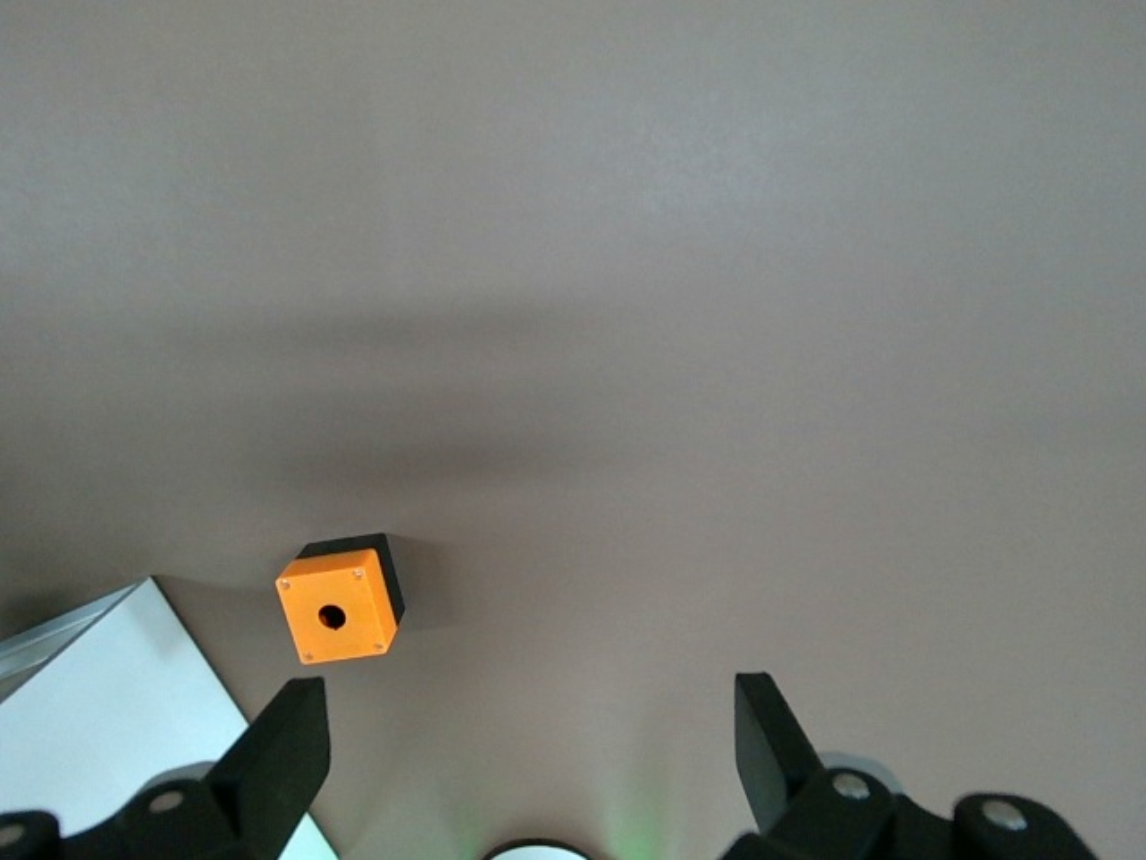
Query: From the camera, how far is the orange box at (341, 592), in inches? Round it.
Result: about 21 in
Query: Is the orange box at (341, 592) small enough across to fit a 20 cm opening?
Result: yes
